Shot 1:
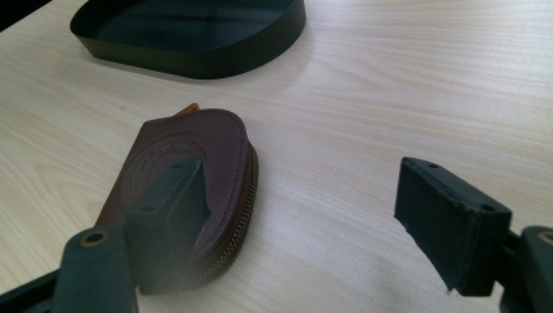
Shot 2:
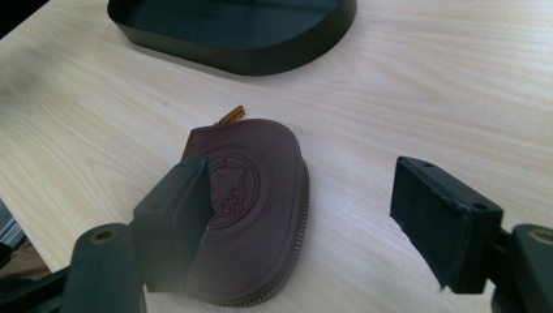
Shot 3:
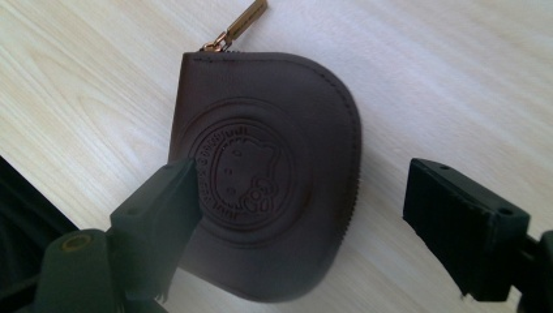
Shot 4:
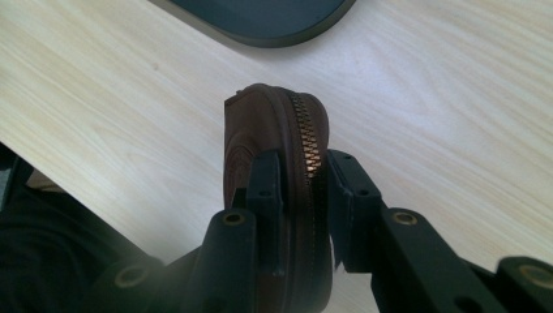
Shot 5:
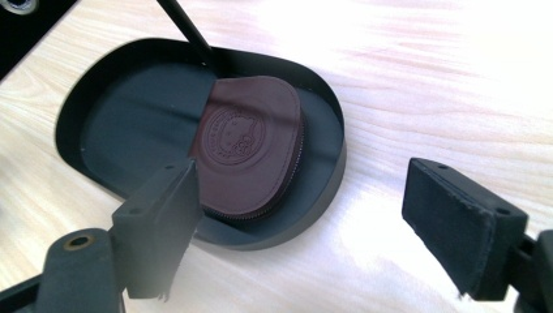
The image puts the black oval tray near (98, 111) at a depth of 31.9 centimetres.
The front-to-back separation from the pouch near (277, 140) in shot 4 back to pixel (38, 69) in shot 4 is 16.1 centimetres.
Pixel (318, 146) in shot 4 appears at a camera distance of 9.8 centimetres.
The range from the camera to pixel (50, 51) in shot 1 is 37.3 centimetres.
